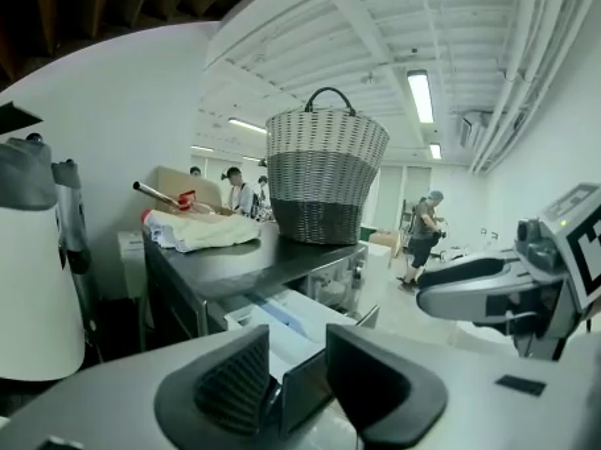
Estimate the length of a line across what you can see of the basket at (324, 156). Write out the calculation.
Real span ~ 37.5 cm
Edge pixels: (268, 165), (379, 165)
Span in pixels = 379 - 268 = 111 px
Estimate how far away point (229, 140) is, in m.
4.725
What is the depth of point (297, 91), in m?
2.754
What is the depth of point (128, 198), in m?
1.198
